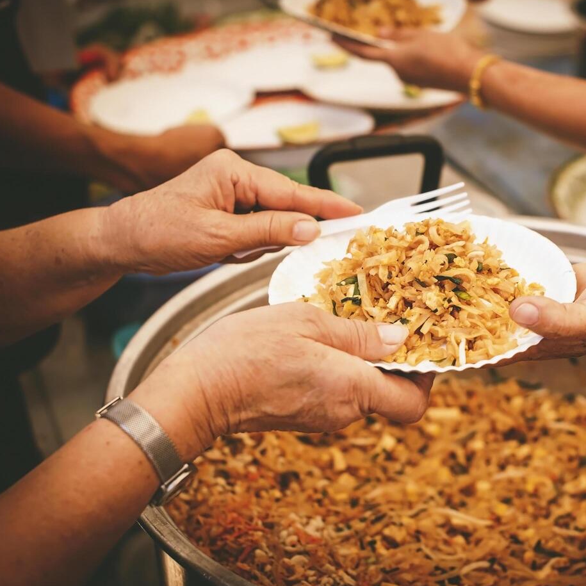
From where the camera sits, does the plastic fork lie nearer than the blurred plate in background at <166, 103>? Yes
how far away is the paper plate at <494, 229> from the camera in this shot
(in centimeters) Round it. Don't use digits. Fifty-two centimetres
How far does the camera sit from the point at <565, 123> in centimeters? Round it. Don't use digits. Sixty-eight centimetres
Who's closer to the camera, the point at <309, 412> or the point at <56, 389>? The point at <309, 412>
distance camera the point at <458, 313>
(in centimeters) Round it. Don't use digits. Forty-six centimetres
